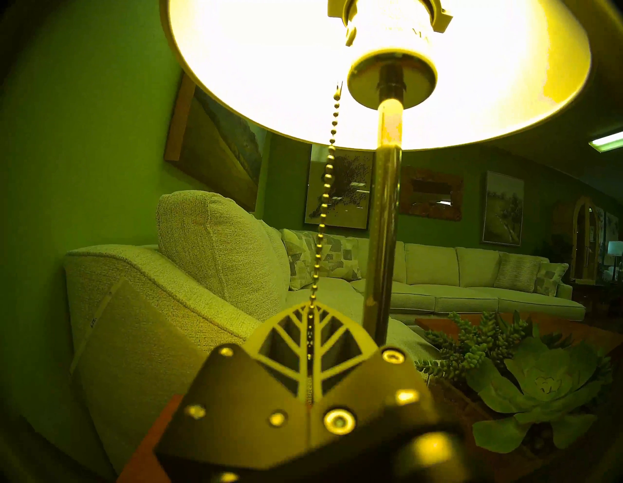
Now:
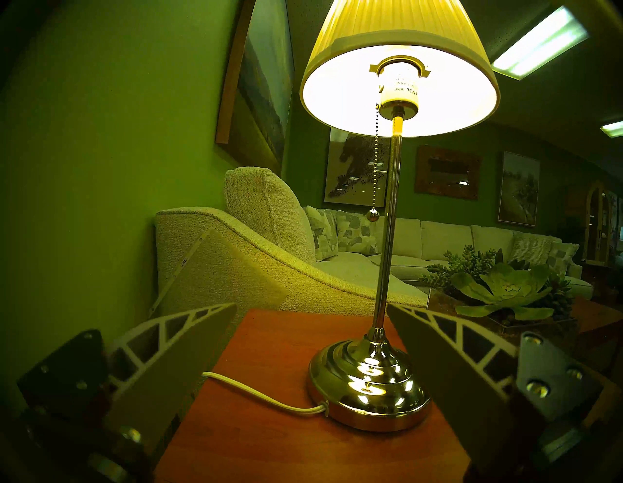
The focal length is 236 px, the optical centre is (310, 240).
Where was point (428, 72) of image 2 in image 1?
[448, 20]
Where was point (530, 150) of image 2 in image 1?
[514, 169]
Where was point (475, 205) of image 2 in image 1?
[459, 226]
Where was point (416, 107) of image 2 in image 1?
[432, 74]
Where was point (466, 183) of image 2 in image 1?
[450, 203]
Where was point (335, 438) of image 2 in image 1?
out of view
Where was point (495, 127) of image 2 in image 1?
[478, 148]
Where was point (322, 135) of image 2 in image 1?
[303, 154]
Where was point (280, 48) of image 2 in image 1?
hidden
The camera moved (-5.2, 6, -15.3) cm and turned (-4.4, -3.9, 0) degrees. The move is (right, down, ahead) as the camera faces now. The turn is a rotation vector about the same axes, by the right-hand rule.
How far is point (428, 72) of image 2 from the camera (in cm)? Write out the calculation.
In image 1: (448, 20)
Lens distortion: too large to triangulate
Depth ≈ 24.4 cm
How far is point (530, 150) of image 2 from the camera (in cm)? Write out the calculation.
In image 1: (514, 169)
Lens distortion: too large to triangulate
Depth ≈ 283.1 cm
